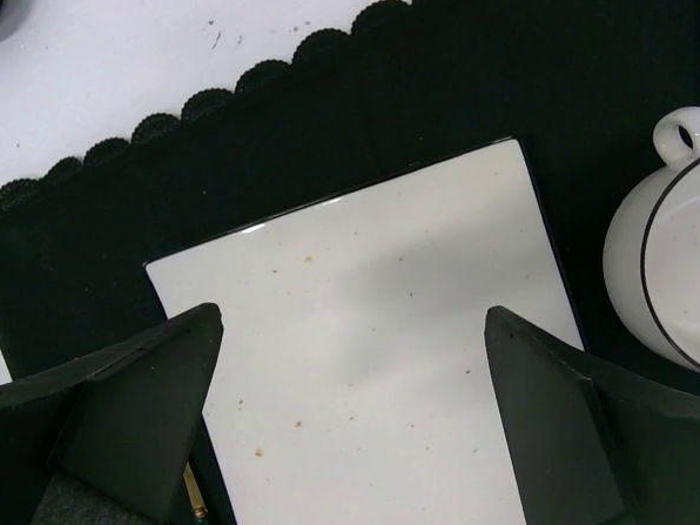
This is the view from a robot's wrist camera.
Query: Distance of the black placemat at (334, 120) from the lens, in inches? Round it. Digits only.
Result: 10
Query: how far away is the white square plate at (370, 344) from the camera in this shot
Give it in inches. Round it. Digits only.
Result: 10
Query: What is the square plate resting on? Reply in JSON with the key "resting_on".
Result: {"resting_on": "dark cloth"}
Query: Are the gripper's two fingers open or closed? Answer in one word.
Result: Open
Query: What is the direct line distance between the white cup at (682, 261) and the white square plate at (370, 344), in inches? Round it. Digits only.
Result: 7
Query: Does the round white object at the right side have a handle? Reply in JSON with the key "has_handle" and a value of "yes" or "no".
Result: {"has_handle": "yes"}
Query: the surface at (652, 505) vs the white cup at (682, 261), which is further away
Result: white cup at (682, 261)
